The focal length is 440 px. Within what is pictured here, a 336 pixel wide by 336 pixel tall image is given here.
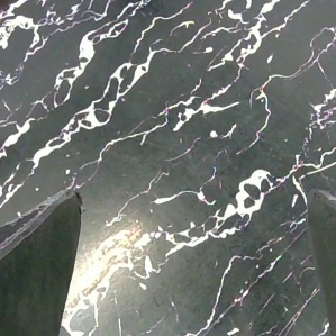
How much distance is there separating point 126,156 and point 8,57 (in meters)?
0.17

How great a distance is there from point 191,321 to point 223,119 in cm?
17.3

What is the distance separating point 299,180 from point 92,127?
0.19 metres

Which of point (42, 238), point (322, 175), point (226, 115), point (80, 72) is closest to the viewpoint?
point (42, 238)

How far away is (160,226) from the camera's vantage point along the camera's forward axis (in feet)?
1.21

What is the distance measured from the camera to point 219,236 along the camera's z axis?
35.9 cm

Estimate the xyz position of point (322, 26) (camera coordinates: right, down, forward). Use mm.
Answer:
(152, -139, 416)

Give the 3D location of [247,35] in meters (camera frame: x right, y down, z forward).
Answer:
(0.078, -0.130, 0.422)

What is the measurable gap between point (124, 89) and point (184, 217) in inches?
5.41

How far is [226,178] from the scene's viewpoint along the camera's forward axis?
1.230ft

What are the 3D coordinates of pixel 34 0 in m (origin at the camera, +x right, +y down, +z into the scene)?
(-0.142, -0.179, 0.470)

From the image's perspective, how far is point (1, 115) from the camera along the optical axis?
1.394 ft

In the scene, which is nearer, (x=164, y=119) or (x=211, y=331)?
(x=211, y=331)

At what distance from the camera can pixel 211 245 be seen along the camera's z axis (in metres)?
0.36

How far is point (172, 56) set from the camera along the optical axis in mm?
424

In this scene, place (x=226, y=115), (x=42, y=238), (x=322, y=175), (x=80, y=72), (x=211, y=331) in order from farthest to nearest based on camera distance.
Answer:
1. (x=80, y=72)
2. (x=226, y=115)
3. (x=322, y=175)
4. (x=211, y=331)
5. (x=42, y=238)

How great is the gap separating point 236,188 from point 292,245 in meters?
0.07

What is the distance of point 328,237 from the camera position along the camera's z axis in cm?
12.3

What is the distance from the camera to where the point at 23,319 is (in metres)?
0.10

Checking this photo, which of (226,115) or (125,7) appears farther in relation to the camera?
(125,7)

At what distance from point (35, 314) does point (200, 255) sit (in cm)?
25.4

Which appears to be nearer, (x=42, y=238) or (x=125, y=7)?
(x=42, y=238)

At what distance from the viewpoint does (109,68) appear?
428mm
